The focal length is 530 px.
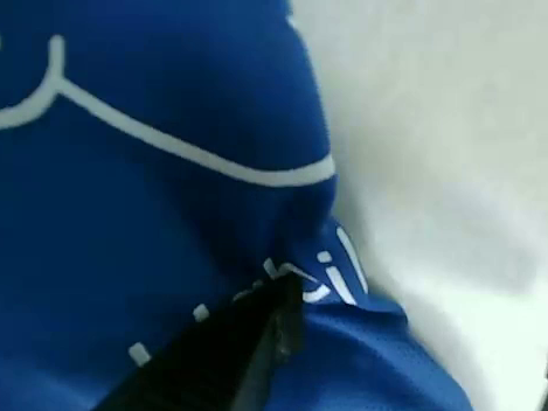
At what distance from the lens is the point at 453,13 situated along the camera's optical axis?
0.104 m

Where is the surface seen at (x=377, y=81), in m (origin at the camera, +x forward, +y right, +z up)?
(0.111, 0.022, 0.026)

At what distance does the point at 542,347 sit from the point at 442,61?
81 millimetres

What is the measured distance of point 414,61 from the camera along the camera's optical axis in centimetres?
10.8

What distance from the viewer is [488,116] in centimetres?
11.1

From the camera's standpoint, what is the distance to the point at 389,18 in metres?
0.106

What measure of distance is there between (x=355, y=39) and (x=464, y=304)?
0.232ft

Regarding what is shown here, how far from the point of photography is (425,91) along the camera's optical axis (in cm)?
11.0

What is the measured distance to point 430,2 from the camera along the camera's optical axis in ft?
0.342

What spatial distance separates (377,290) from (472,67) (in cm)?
5.7

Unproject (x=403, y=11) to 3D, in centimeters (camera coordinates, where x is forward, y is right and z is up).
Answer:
(10.5, 2.6, 3.9)

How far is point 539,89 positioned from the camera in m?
0.108

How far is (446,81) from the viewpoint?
109mm

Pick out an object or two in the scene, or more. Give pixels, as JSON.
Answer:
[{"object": "blue shirt", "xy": [115, 208]}]

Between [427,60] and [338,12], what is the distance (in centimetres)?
2.1
